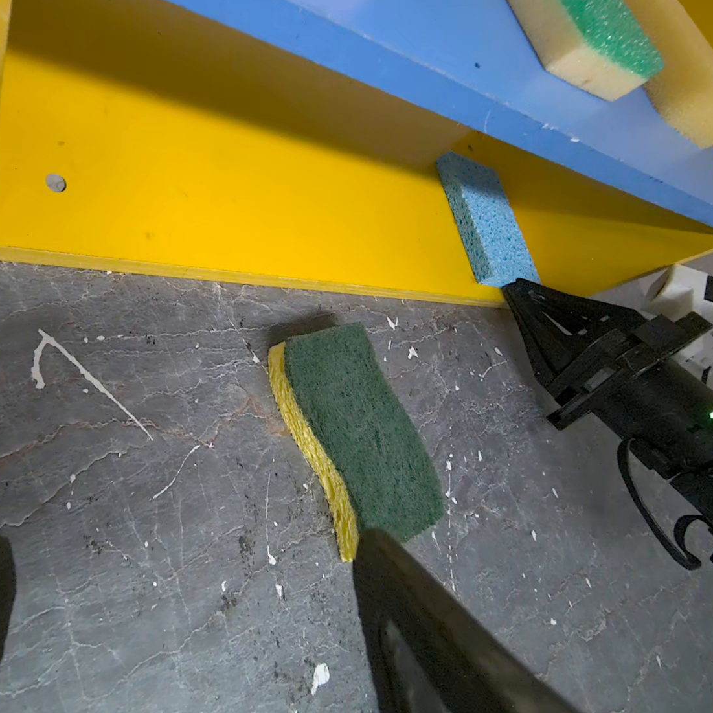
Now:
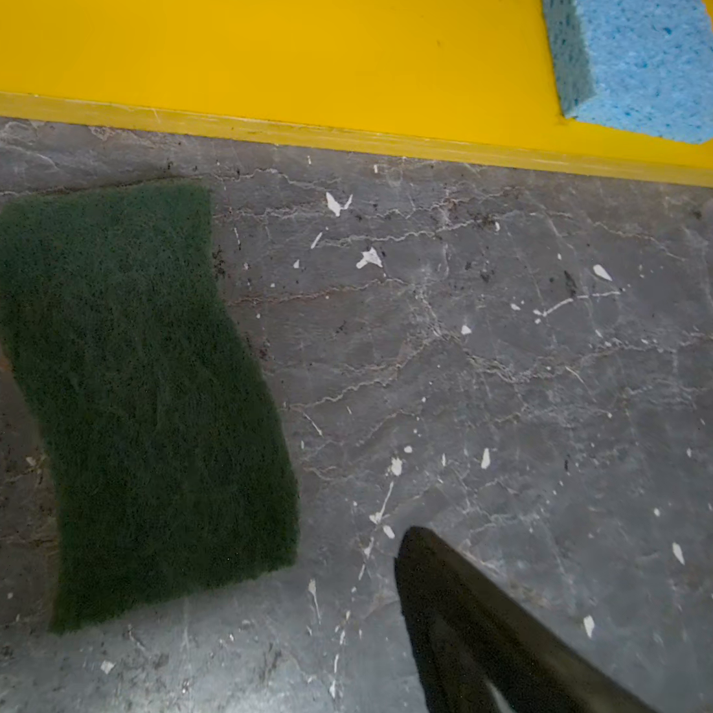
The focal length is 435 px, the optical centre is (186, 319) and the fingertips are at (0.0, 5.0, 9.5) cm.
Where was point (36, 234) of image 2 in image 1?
[306, 356]
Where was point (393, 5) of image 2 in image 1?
[397, 219]
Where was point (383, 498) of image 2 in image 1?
[448, 483]
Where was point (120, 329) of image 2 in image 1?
[355, 404]
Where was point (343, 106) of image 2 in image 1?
[391, 273]
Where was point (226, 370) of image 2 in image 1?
[400, 421]
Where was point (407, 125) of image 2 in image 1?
[418, 286]
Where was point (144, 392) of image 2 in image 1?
[373, 437]
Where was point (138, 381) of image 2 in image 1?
[369, 431]
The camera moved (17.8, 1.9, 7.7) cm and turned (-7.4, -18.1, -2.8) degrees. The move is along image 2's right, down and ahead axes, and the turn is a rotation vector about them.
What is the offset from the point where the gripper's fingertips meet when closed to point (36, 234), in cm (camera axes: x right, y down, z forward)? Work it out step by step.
In image 1: (306, 356)
Lens distortion: small
Without the rotation = (306, 356) rotated by (7.4, 18.1, 2.8) degrees = (472, 311)
Shift in x = 472 - 36 = 436 px
Pixels from centre = 472 - 186 = 286 px
Depth = (focal length * move right - pixels from centre * move ahead) / shift = (435 * 17.8 - 286 * 7.7) / 436 = (7743 - 2202.2) / 436 = 5540.8 / 436 = 12.7 cm
Right of the camera: about -4.4 cm
Down from the camera: about -2.3 cm
Offset = (right, down, depth) - fingertips = (-4.4, -2.3, 12.7) - (0.0, 5.0, 9.5) = (-4.4, -7.3, 3.2) cm
Is that point where the fingertips would close? no
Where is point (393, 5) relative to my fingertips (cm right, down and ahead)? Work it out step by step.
In image 1: (397, 219)
Lens distortion: small
Without the rotation = (397, 219) rotated by (7.4, 18.1, 2.8) degrees = (631, 140)
Shift in x = 631 - 393 = 238 px
Pixels from centre = 631 - 186 = 445 px
Depth = (focal length * move right - pixels from centre * move ahead) / shift = (435 * 17.8 - 445 * 7.7) / 238 = (7743 - 3426.5) / 238 = 4316.5 / 238 = 18.1 cm
Right of the camera: about 8.6 cm
Down from the camera: about -12.2 cm
Offset = (right, down, depth) - fingertips = (8.6, -12.2, 18.1) - (0.0, 5.0, 9.5) = (8.6, -17.2, 8.6) cm
Is that point where the fingertips would close? no
